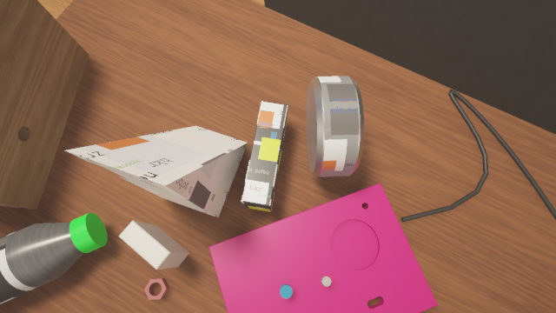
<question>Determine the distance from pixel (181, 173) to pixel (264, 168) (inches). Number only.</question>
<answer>3.9</answer>
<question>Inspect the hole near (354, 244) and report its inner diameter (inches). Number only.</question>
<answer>1.7</answer>
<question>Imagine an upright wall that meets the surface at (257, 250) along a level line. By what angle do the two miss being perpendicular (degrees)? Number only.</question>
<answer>0</answer>
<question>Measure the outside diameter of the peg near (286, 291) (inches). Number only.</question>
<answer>0.4</answer>
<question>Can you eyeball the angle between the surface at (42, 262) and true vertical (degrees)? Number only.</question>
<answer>50</answer>
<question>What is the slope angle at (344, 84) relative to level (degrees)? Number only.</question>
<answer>28</answer>
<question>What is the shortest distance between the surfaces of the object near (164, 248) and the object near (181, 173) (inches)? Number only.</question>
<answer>1.0</answer>
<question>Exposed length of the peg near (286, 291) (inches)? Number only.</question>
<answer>0.5</answer>
